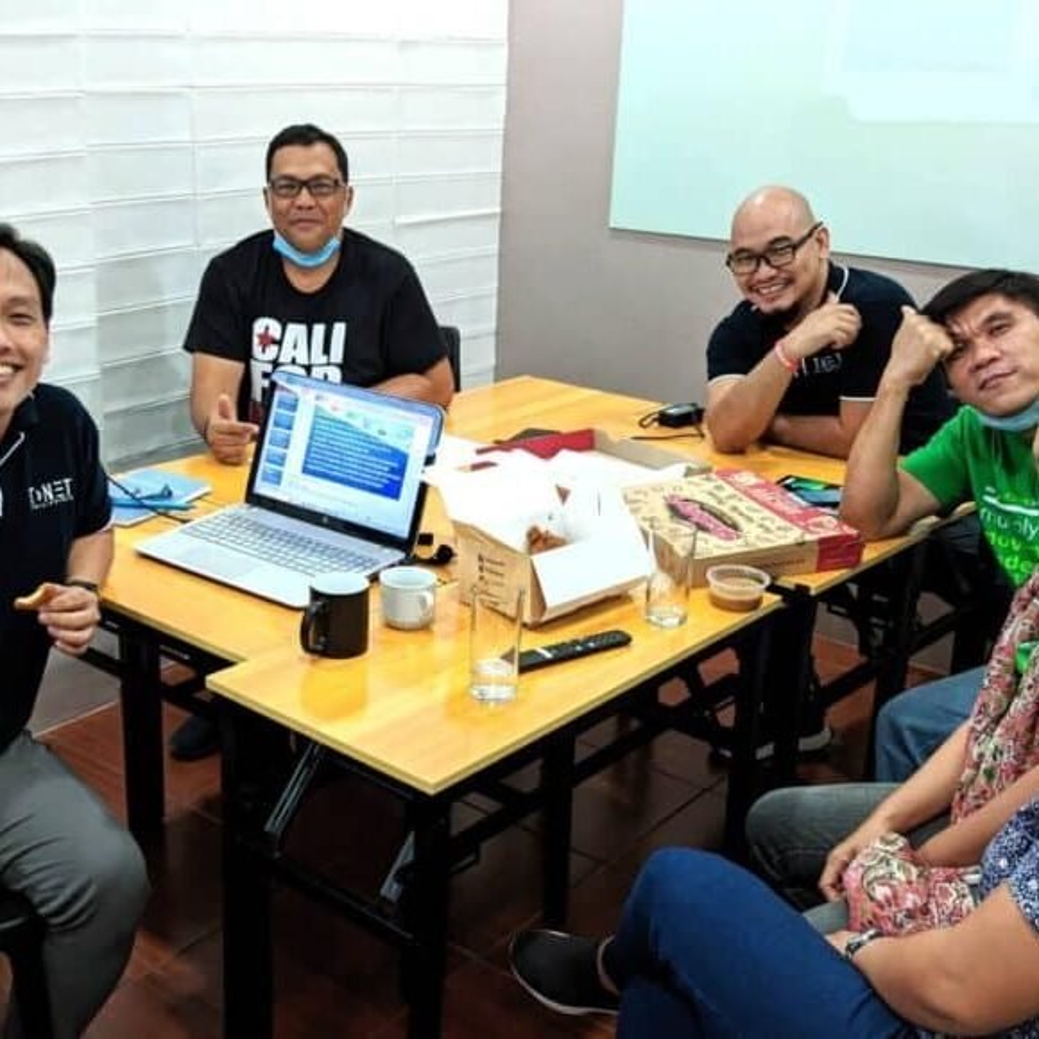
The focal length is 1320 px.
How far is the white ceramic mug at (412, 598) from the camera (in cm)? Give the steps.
Opposite edges: (408, 565), (408, 631)
Actual size across the view ≈ 9.4 cm
Size in the image = 631 - 565 = 66 px
Distance = focal length × actual size / size in the image = 1320 × 9.4 / 66 = 188.0 cm
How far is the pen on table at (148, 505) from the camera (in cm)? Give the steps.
Opposite edges: (113, 501), (189, 510)
Actual size across the view ≈ 13.6 cm
Size in the image = √((189 - 113)² + (510 - 501)²) = 77 px
Distance = focal length × actual size / size in the image = 1320 × 13.6 / 77 = 233.1 cm
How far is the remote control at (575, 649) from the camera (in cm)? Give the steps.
Opposite edges: (518, 663), (631, 636)
Actual size across the view ≈ 16.2 cm
Size in the image = √((631 - 518)² + (663 - 636)²) = 116 px
Distance = focal length × actual size / size in the image = 1320 × 16.2 / 116 = 184.3 cm
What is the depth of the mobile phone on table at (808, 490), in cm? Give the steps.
Opposite edges: (776, 481), (840, 496)
Actual size across the view ≈ 12.8 cm
Size in the image = √((840 - 776)² + (496 - 481)²) = 66 px
Distance = focal length × actual size / size in the image = 1320 × 12.8 / 66 = 256.0 cm
